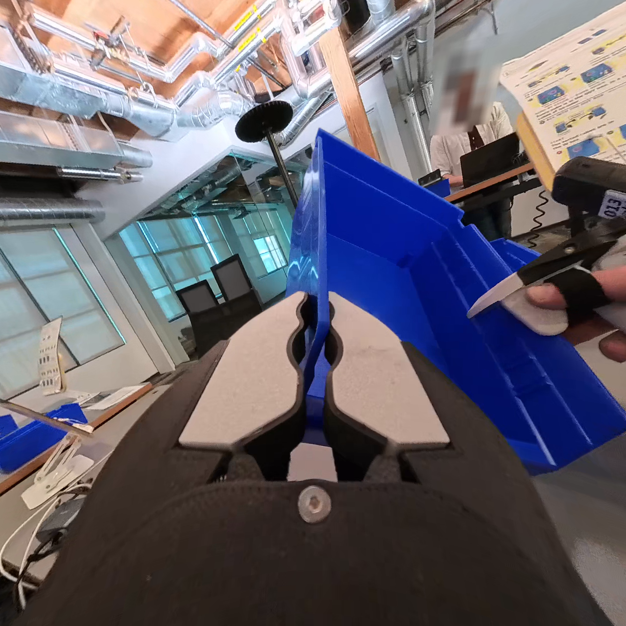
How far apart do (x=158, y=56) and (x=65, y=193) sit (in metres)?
2.56

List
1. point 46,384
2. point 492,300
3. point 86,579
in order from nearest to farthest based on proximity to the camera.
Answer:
point 86,579, point 492,300, point 46,384

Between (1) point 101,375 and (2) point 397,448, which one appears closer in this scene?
(2) point 397,448

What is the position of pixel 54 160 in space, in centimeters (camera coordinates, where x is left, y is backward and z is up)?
(253.2, -272.3, 149.3)

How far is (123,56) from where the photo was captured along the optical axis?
7.519 ft

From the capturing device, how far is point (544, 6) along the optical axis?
313.7 centimetres

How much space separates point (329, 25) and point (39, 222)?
416.1 cm

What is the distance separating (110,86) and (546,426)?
3317mm

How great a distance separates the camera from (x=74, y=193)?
167.61 inches

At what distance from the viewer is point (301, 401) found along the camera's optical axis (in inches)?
2.85

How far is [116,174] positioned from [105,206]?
1090mm

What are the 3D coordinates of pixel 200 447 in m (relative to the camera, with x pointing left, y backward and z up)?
(0.026, -0.062, -0.031)

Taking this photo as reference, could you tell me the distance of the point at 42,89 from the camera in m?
2.04

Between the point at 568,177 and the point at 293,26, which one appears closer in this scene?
the point at 568,177

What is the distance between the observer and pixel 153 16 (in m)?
2.53

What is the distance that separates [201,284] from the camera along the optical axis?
1.54 meters

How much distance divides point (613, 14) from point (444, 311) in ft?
2.30

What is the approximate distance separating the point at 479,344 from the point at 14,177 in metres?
5.42

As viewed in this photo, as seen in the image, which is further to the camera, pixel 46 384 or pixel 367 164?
pixel 46 384

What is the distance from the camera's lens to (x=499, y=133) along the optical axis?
198.1 cm

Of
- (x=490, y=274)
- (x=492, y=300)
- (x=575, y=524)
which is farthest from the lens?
(x=490, y=274)

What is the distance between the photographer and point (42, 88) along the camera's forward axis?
2.04 meters

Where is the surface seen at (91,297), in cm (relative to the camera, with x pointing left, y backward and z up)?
(361.4, -449.1, 24.1)
